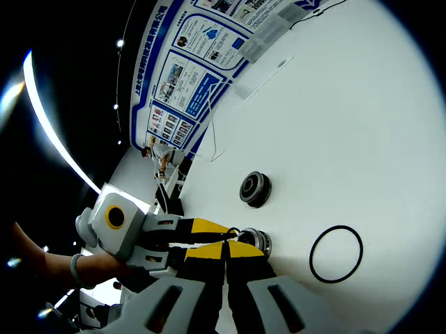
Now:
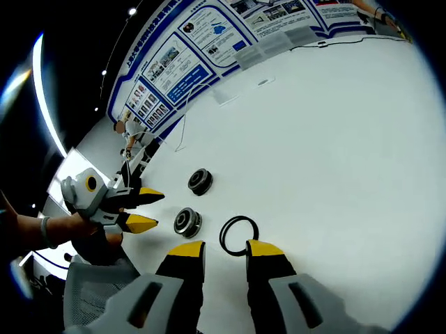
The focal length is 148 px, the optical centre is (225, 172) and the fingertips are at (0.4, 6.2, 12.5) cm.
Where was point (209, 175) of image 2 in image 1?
[265, 178]
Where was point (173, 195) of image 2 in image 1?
[224, 214]
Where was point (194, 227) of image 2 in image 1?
[264, 252]
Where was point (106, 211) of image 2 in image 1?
[148, 248]
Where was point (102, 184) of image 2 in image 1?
[133, 214]
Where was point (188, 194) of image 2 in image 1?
[243, 208]
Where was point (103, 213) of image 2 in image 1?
[144, 252]
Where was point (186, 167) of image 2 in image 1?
[231, 175]
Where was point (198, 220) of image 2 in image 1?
[266, 241]
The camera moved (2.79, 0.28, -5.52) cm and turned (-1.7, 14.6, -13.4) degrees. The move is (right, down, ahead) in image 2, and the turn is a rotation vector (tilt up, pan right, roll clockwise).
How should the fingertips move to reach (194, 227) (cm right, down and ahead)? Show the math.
Match in image 1: (264, 252)
Lens distortion: too large to triangulate
Depth by eye ≈ 18.3 cm
Right of the camera ≈ -4.2 cm
Down from the camera ≈ 7.3 cm
Offset = (right, down, depth) - fingertips = (-4.2, 7.3, 18.3) - (0.4, 6.2, 12.5) = (-4.6, 1.1, 5.8) cm
Between the fingers? no
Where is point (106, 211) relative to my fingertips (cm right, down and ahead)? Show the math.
Match in image 1: (148, 248)
Lens distortion: too large to triangulate
Depth by eye ≈ 19.9 cm
Right of the camera ≈ -22.0 cm
Down from the camera ≈ 7.2 cm
Offset = (right, down, depth) - fingertips = (-22.0, 7.2, 19.9) - (0.4, 6.2, 12.5) = (-22.4, 1.0, 7.4) cm
Between the fingers? no
